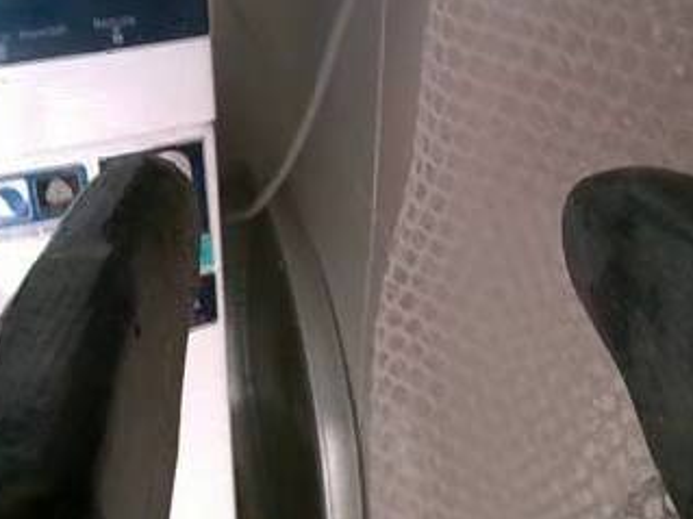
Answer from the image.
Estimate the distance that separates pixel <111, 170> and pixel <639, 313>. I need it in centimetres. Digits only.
5.5

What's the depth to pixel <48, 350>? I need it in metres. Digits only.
0.062

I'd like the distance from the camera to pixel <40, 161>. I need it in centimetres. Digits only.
37.0

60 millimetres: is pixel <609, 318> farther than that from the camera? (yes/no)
Yes.

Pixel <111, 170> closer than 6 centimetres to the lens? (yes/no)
No.

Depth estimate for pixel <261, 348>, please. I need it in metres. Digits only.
0.682

